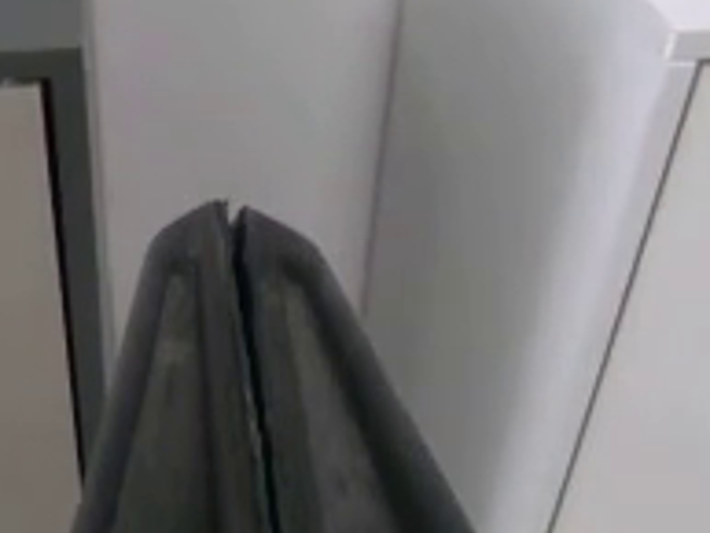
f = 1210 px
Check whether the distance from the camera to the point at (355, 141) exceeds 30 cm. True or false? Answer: True.
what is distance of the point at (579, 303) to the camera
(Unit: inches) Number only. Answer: 18.4
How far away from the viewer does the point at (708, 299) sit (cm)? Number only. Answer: 46.7
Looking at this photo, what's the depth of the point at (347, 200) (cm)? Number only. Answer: 77.1
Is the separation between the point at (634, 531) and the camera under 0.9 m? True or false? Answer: True.
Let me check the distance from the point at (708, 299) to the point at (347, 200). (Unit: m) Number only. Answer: 0.337
